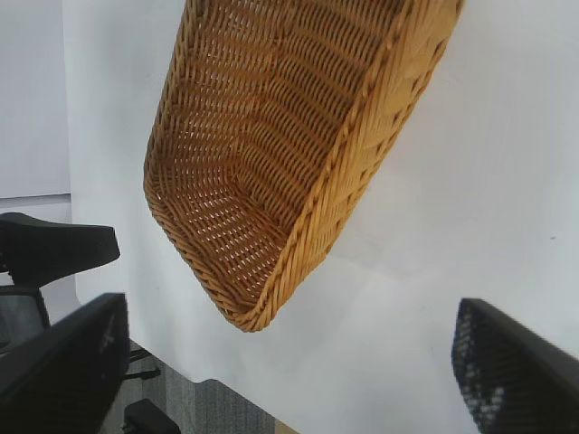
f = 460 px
depth at the surface at (398, 157) (centimetres)	31.1
direct distance the surface at (398, 157)–the surface at (166, 329) (centimetres)	39.8
the surface at (487, 106) depth (from camera) (centimetres)	26.6
depth of the surface at (166, 329) (centimetres)	58.0
depth to the surface at (199, 30) (centimetres)	32.2
camera-to-surface at (488, 198) distance (centimetres)	27.0
